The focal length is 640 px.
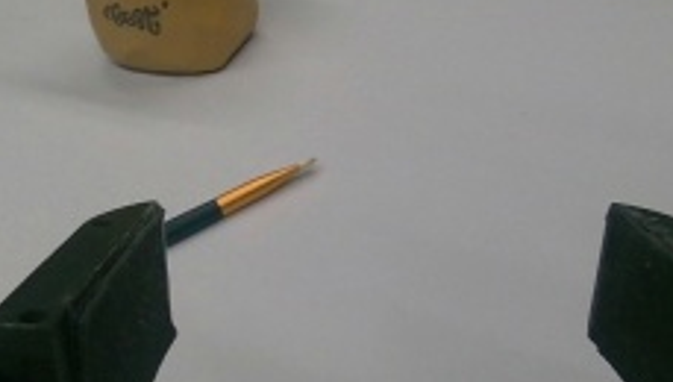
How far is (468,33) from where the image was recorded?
326 millimetres

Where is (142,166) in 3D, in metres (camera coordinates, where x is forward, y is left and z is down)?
(0.269, 0.082, -0.010)

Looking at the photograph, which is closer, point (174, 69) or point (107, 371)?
point (107, 371)

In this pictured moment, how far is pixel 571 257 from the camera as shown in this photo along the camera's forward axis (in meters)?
0.207

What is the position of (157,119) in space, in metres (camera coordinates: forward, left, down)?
(0.296, 0.082, -0.033)

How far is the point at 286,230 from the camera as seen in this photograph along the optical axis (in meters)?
0.231

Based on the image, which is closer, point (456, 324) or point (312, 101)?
point (456, 324)

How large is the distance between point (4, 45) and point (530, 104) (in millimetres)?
294

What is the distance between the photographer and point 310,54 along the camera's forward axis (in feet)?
1.067

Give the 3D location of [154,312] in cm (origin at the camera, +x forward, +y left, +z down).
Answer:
(9.4, 2.7, 1.8)

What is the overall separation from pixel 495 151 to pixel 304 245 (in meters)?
0.086

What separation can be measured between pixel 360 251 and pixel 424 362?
50mm

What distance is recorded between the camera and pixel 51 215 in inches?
9.83

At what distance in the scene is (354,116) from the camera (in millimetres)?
281

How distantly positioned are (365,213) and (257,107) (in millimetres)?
90

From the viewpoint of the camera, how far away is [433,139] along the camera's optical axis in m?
0.262

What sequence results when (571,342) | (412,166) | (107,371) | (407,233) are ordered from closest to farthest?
(107,371) < (571,342) < (407,233) < (412,166)

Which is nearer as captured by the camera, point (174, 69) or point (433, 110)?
point (433, 110)

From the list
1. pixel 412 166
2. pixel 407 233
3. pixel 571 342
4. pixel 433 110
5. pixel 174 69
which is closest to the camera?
pixel 571 342

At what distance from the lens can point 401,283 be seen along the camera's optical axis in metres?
0.206

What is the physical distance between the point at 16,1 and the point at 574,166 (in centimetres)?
36.4

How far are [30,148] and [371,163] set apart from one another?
0.156 metres

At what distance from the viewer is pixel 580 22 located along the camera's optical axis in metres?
0.322
